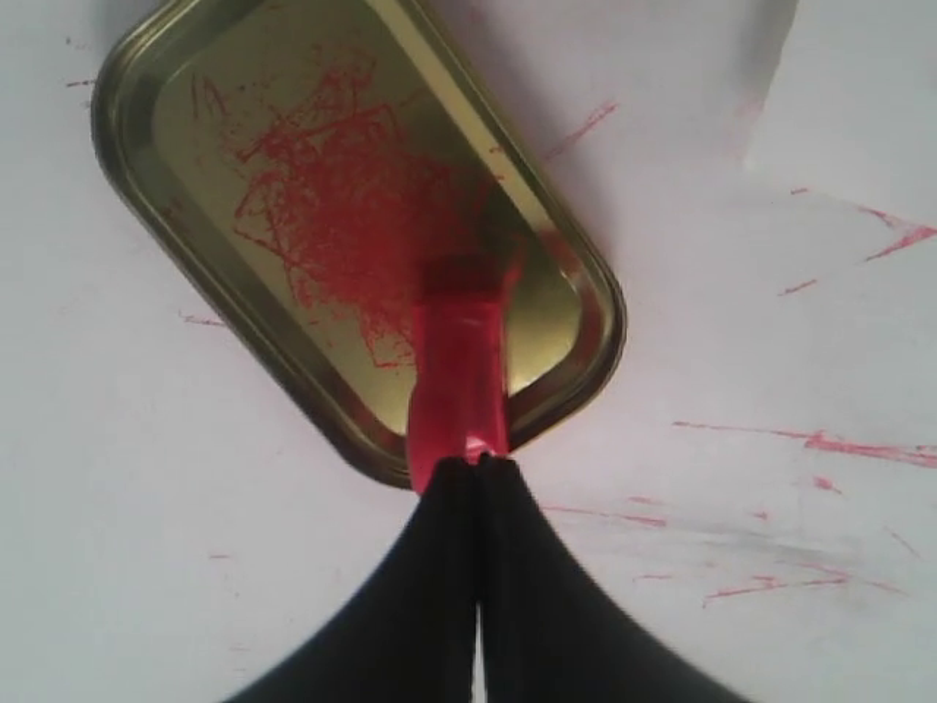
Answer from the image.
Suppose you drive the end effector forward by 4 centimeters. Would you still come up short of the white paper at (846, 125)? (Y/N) Y
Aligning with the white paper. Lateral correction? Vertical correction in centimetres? right 8.8, up 5.4
